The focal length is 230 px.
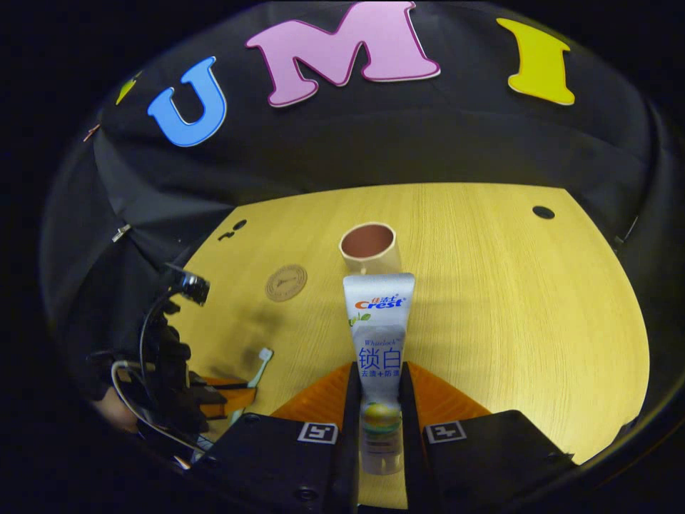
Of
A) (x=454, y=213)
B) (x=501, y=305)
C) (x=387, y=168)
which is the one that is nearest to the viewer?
(x=501, y=305)

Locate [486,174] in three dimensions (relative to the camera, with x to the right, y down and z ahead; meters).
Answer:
(0.345, -0.237, 0.448)

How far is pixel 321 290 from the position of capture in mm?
384

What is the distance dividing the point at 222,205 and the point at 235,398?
0.772m

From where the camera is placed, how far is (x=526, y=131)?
30.1 centimetres

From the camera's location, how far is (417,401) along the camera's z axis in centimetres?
8.4

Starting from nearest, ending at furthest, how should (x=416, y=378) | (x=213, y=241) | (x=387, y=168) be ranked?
(x=416, y=378) → (x=387, y=168) → (x=213, y=241)

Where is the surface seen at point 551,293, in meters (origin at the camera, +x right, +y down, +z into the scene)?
(0.302, 0.060, 0.228)

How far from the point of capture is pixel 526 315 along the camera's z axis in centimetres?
22.6

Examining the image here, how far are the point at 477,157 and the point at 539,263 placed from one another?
311mm

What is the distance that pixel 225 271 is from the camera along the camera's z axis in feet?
1.751

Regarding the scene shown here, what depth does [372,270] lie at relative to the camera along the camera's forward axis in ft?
0.937

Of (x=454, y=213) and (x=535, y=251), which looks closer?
(x=535, y=251)

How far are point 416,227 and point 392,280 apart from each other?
1.125ft

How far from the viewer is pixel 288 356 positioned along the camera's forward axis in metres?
0.306

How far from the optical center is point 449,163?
0.456 meters

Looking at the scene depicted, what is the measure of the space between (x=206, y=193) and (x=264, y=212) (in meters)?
0.256

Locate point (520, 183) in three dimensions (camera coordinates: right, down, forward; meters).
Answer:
(0.444, -0.224, 0.427)

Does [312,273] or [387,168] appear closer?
[312,273]

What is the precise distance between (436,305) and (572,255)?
0.287 meters

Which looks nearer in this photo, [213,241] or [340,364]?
[340,364]

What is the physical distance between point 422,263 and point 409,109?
35.6 centimetres

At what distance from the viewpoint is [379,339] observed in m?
0.117
